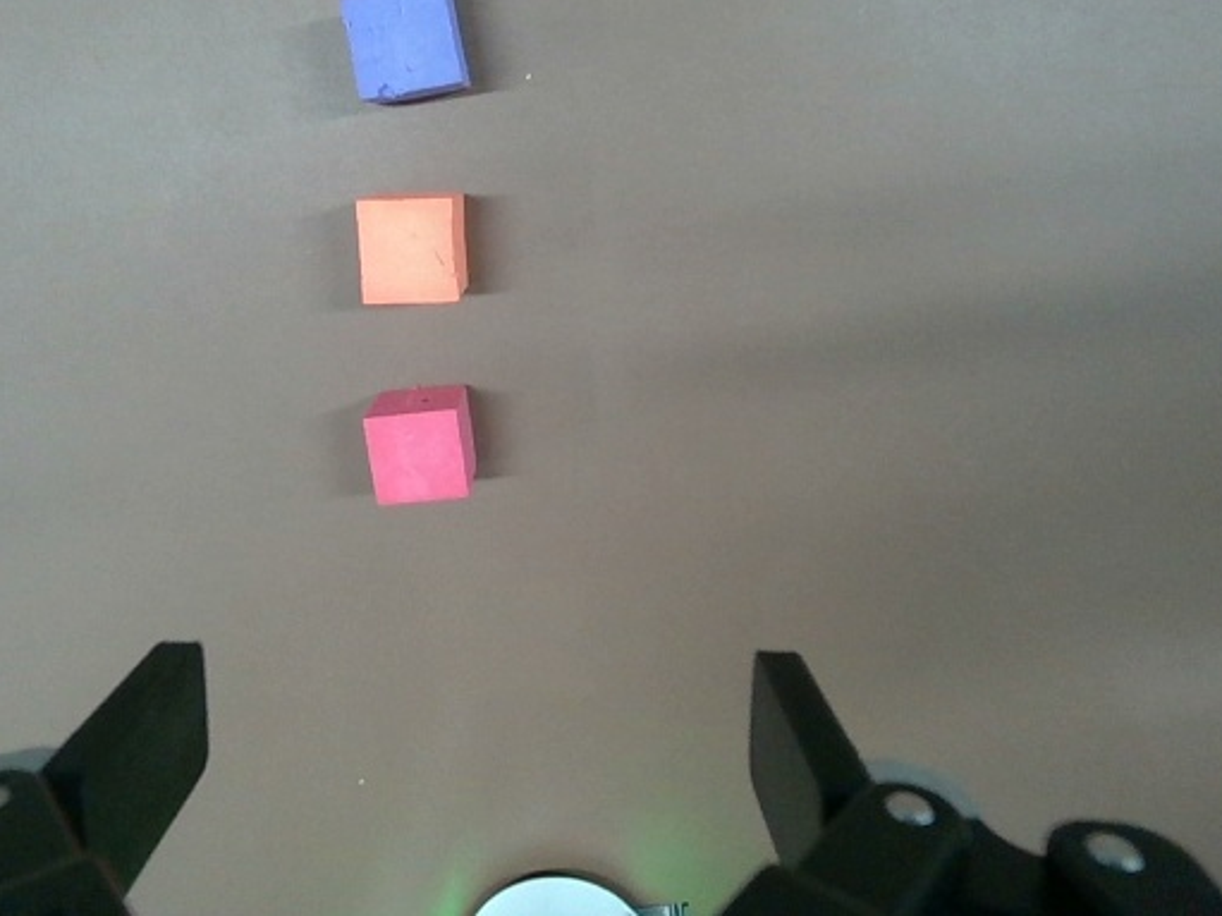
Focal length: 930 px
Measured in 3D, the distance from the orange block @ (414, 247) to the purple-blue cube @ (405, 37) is 4.8in.
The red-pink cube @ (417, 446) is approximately 2.7in in width.
